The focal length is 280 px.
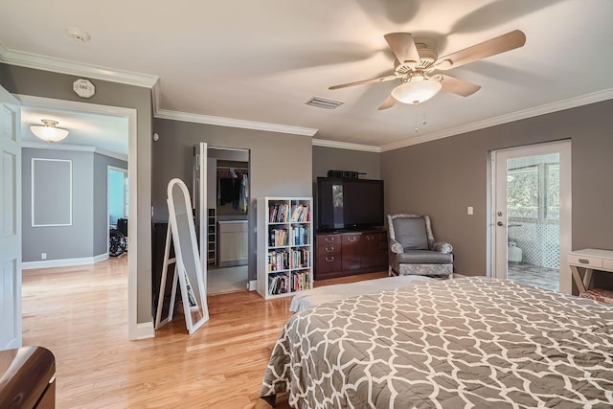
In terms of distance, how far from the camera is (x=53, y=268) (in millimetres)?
5168

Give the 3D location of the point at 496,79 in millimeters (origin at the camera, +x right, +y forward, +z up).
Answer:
(1750, 2557, 1146)

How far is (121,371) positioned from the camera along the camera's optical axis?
6.79 feet

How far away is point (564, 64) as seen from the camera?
2.25m

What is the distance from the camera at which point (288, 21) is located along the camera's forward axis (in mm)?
1733

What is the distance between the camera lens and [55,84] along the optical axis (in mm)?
2277

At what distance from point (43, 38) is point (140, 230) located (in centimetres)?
155

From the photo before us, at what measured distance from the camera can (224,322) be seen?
9.57 ft

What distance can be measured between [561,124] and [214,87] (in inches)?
152

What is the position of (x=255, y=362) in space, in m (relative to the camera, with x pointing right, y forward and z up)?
(-0.40, 2.18, -1.24)

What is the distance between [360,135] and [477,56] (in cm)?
298

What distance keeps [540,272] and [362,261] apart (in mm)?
2393

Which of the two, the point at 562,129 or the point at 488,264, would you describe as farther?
the point at 488,264

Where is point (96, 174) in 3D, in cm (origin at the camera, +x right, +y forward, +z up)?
(-430, 568, 61)

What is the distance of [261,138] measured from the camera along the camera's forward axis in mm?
4012

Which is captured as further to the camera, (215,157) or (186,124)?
(215,157)

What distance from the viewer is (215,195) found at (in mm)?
5750

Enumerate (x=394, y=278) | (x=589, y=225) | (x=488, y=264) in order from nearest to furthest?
(x=394, y=278) → (x=589, y=225) → (x=488, y=264)

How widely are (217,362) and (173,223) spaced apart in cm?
131

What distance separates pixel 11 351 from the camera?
27.6 inches

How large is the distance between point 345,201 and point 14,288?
408 cm

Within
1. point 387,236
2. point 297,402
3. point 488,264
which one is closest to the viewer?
point 297,402

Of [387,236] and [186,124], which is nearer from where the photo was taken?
[186,124]
